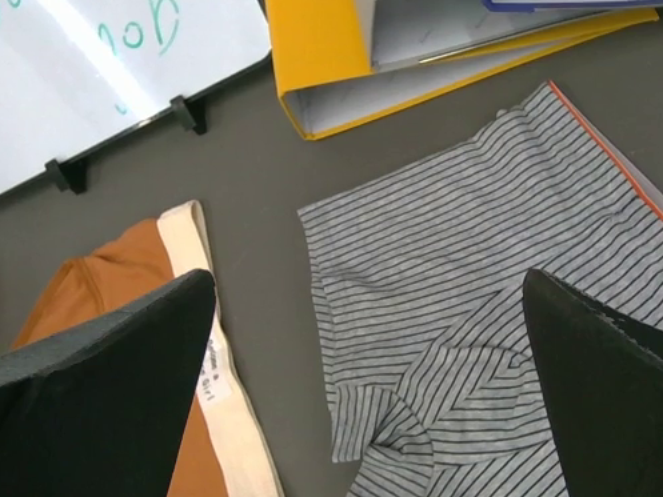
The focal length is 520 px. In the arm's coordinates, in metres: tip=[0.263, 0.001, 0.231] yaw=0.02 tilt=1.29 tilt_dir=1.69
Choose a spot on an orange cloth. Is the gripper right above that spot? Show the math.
Orange cloth: pixel (96, 284)
Spot straight below the gripper: (483, 363)
Offset right in the picture ≈ -0.334 m
Offset up in the picture ≈ 0.080 m
Picture right, in the arm's axes = (cos(yaw), sin(yaw)) = (cos(0.02), sin(0.02)) = (1.000, 0.020)
Picture up, in the arm's axes = (-sin(yaw), cos(yaw)) = (-0.020, 1.000)
Move = offset right · picture right + offset up · picture up = -0.334 · (1.000, 0.020) + 0.080 · (-0.020, 1.000) = (-0.336, 0.073) m
Target = tip + move = (0.263, 0.001) + (-0.336, 0.073) = (-0.073, 0.074) m
Length of the move = √((-0.336)² + 0.073²) = 0.344 m
Lined up (within 0.02 m)? 0.344 ≥ 0.02, so no
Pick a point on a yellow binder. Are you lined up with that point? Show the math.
Yellow binder: pixel (324, 45)
Spot straight below the gripper: (483, 363)
Offset right in the picture ≈ -0.088 m
Offset up in the picture ≈ 0.223 m
Picture right, in the arm's axes = (cos(yaw), sin(yaw)) = (cos(0.02), sin(0.02)) = (1.000, 0.020)
Picture up, in the arm's axes = (-sin(yaw), cos(yaw)) = (-0.020, 1.000)
Move = offset right · picture right + offset up · picture up = -0.088 · (1.000, 0.020) + 0.223 · (-0.020, 1.000) = (-0.092, 0.221) m
Target = tip + move = (0.263, 0.001) + (-0.092, 0.221) = (0.171, 0.222) m
Length of the move = √((-0.092)² + 0.221²) = 0.239 m
Lined up (within 0.02 m)? 0.239 ≥ 0.02, so no
